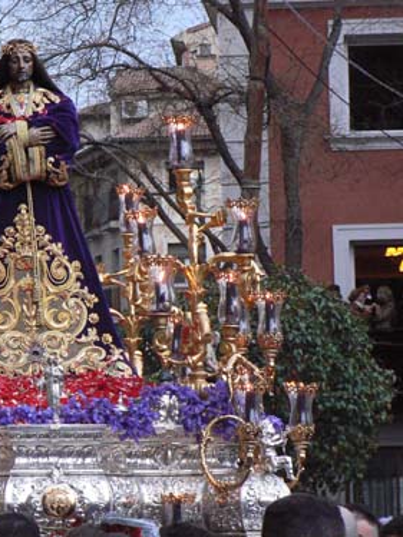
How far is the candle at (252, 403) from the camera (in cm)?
1393.0
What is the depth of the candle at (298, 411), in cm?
1411.7
